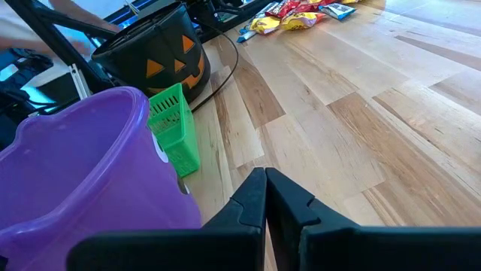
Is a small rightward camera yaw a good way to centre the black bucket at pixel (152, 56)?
no
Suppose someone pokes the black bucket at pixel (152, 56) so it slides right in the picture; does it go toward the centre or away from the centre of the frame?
toward the centre
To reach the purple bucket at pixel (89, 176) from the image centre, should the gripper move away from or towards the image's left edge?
towards
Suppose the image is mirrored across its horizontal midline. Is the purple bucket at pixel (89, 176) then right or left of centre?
left
